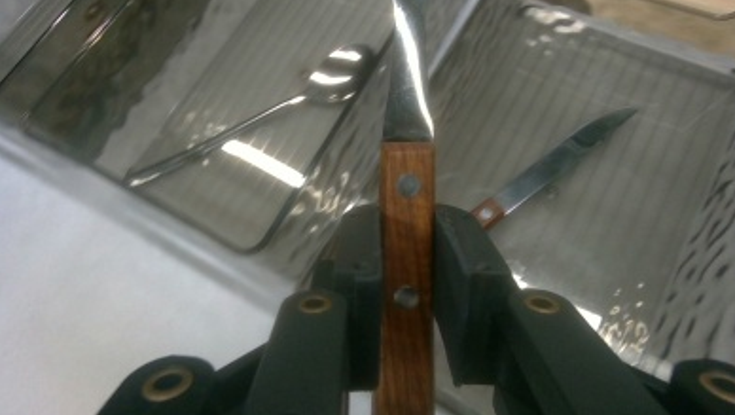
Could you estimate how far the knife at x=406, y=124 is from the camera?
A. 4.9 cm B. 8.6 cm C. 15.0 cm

B. 8.6 cm

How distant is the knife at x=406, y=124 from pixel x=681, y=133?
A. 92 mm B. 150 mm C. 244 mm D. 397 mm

C. 244 mm

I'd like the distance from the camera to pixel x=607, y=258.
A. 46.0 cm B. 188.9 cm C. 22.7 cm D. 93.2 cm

C. 22.7 cm

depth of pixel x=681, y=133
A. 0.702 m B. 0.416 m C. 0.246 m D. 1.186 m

C. 0.246 m

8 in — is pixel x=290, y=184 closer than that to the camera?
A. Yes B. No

B. No

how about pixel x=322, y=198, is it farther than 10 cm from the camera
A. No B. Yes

B. Yes

